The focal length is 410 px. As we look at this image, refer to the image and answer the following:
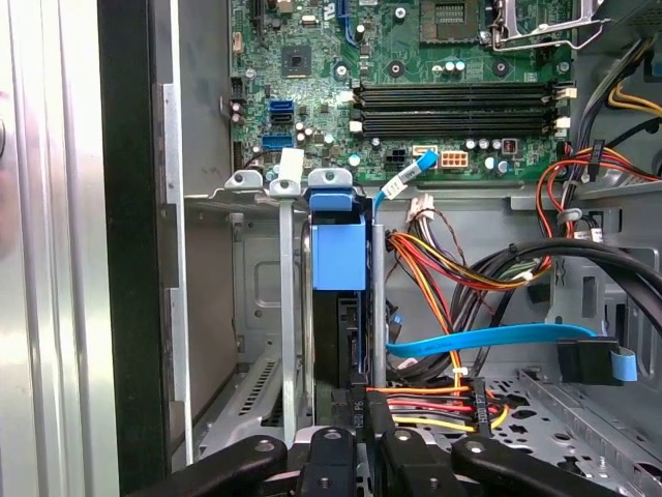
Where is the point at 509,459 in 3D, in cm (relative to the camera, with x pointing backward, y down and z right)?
(-9.9, 5.0, 4.4)

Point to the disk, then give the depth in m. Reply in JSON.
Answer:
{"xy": [340, 260], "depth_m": 0.164}

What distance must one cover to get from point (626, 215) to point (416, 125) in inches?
5.62

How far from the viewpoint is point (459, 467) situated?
0.334ft

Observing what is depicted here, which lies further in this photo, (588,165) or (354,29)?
(354,29)

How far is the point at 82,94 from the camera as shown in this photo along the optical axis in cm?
32.1

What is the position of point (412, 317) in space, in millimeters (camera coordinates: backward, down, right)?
(-320, 49, 63)

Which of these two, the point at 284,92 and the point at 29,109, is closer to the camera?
the point at 284,92

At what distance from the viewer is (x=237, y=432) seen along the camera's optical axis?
199mm

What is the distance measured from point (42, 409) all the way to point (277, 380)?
225mm

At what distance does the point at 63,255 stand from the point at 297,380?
0.863 feet

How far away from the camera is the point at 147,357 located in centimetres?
15.3

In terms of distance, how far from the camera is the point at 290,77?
0.977 feet

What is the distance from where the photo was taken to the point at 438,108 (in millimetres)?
292

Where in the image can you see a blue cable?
[486,335]

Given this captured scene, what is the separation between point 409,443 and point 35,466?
38.5 centimetres

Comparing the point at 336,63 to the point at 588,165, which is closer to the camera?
the point at 588,165

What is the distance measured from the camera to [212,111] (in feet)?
0.882

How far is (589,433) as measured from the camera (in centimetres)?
21.9
